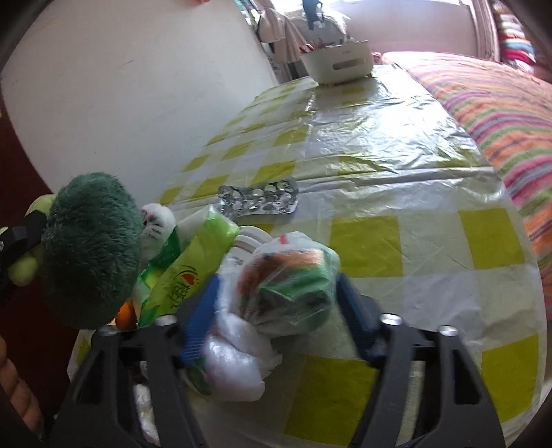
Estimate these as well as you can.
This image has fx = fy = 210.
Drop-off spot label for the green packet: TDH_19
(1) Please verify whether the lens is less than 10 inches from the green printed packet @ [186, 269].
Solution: Yes.
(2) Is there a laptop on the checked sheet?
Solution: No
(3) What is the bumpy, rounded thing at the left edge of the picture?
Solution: It is a dark green object with rough, bumpy skin that looks like an avocado.
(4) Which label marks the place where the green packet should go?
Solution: TDH_19
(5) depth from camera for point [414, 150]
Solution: 7.6 inches.
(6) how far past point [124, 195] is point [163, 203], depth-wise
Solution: 10.0 inches.
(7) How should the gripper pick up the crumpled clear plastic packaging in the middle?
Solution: Close on it gently and lift slowly, since thin plastic can slip or tear.
